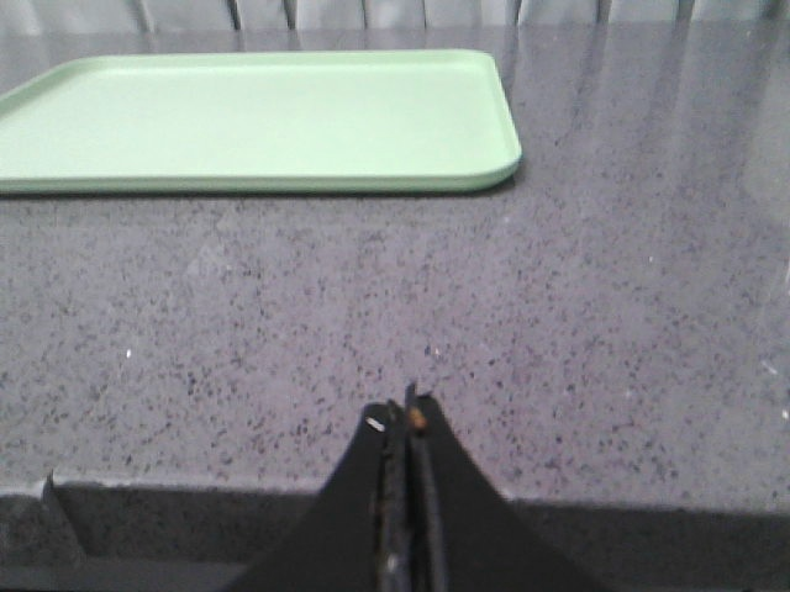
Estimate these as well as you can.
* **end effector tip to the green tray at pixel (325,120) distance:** 350 millimeters
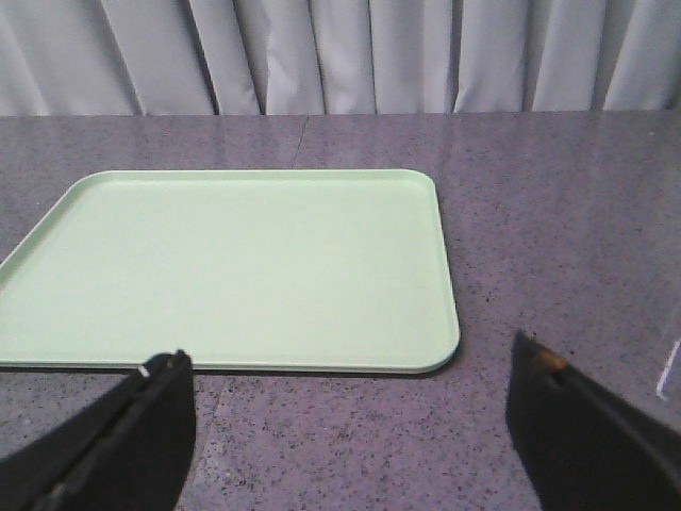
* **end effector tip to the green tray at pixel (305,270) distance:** 325 millimeters
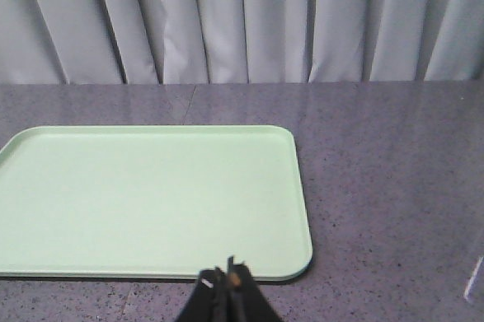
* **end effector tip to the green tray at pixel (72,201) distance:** 372 millimeters
